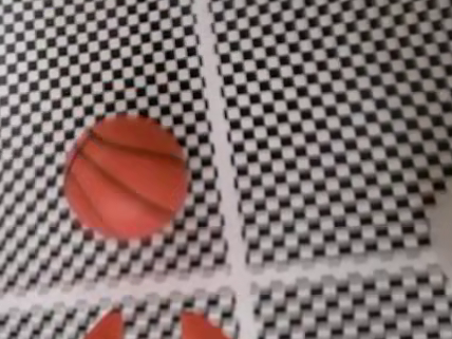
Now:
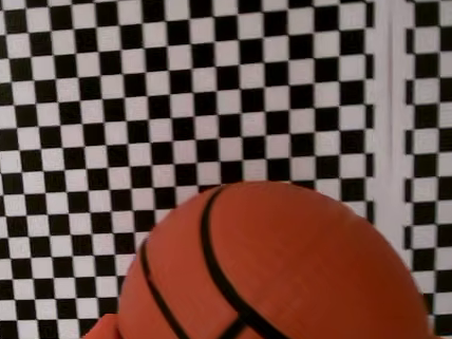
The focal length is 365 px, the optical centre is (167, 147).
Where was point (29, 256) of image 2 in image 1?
[45, 187]
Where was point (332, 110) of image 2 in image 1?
[189, 103]
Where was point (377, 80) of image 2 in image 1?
[207, 88]
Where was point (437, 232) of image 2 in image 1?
[246, 157]
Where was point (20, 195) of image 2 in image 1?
[42, 155]
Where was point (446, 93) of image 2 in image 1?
[239, 91]
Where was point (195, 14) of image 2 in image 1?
[124, 65]
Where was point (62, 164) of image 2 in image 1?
[63, 138]
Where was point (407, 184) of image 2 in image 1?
[227, 134]
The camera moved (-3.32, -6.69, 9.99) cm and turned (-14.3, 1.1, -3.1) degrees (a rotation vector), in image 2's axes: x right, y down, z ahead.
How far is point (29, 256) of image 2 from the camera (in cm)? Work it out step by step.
In image 1: (45, 187)
Lens distortion: small
Without the rotation = (45, 187) rotated by (14.3, -1.1, 3.1) degrees = (37, 88)
Shift in y = 88 − 256 = -168 px
Pixels from centre = 88 − 147 = -59 px
Depth = (focal length × move down − pixels from centre × move ahead) / shift = (365 × (-6.69) − (-59) × 9.99) / (-168) = (-2441.85 − (-589.41)) / (-168) = -1852.44 / (-168) = 11.0 cm
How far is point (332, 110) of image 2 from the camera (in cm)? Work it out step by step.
In image 1: (189, 103)
Lens distortion: small
Without the rotation = (189, 103) rotated by (14.3, -1.1, 3.1) degrees = (188, 7)
Shift in x = 188 − 332 = -144 px
Pixels from centre = 188 − 167 = 21 px
Depth = (focal length × move right − pixels from centre × move ahead) / shift = (365 × (-3.32) − 21 × 9.99) / (-144) = (-1211.8 − 209.79) / (-144) = -1421.59 / (-144) = 9.9 cm
